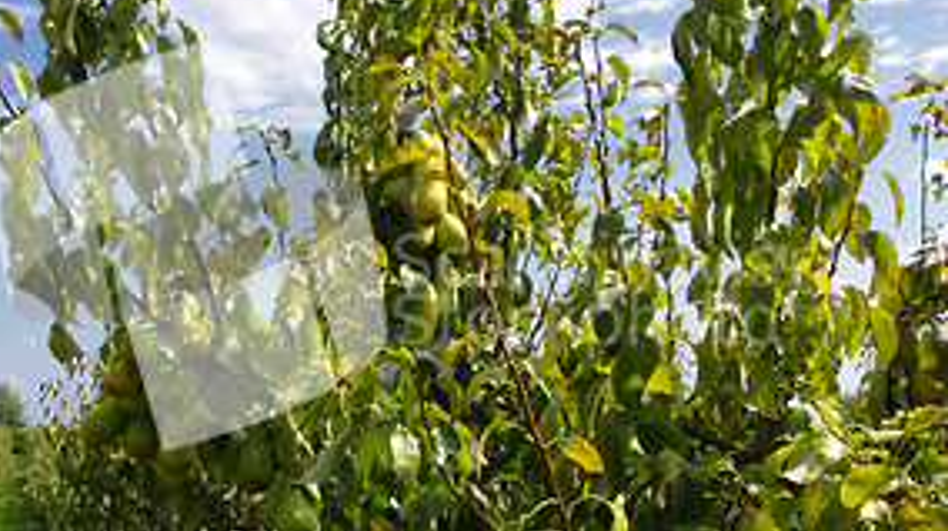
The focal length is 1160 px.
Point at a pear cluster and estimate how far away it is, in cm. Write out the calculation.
Pixel: (422, 235)
Endpoints: (422, 131), (425, 345)
Size in pixels = √((425 − 422)² + (345 − 131)²) = 214 px
Physical size ≈ 23.9 cm
Distance from the camera = focal length × physical size ÷ size in pixels = 1160 × 23.9 ÷ 214 = 129.6 cm
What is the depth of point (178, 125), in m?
1.358
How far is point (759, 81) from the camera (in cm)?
107.9
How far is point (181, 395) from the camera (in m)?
1.263
